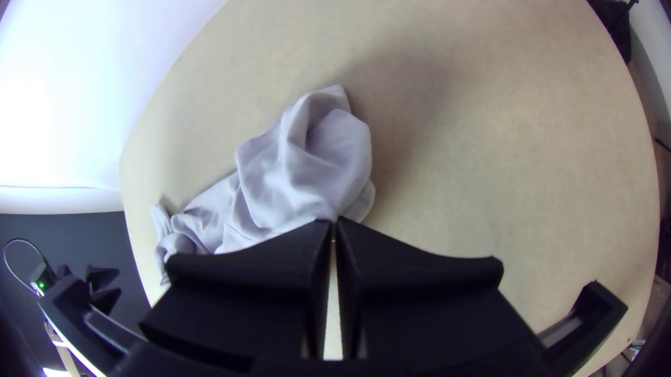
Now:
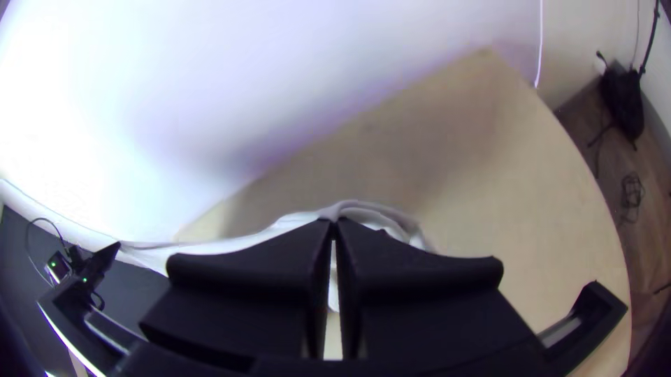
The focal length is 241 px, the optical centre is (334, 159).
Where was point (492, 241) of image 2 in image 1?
[470, 70]
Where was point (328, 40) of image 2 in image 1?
out of view
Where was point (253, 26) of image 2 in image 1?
out of view
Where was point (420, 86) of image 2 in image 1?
out of view
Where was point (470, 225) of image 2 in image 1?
[429, 45]
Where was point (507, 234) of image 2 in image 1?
[494, 62]
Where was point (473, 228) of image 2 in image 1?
[436, 50]
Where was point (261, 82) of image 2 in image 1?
out of view
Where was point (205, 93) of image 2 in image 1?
out of view
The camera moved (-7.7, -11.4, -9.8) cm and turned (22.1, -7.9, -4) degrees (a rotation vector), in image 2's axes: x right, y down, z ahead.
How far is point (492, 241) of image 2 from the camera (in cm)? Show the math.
Same point in image 1: (470, 70)
Lens distortion: too large to triangulate
Estimated depth ≈ 26.5 cm
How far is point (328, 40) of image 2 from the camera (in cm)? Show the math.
Same point in image 1: out of view, so can't triangulate
Estimated depth ≈ 38.2 cm
